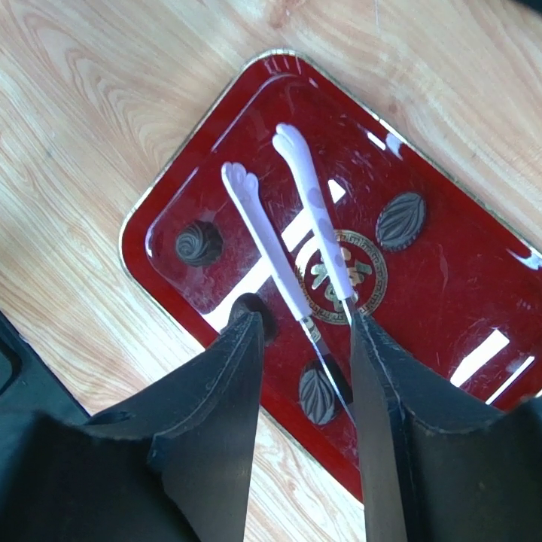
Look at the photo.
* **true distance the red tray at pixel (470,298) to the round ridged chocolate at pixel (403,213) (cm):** 6.0
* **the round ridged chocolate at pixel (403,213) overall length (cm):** 3.5
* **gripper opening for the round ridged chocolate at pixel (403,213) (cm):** 2.4
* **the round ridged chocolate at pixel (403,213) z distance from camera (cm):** 27.3
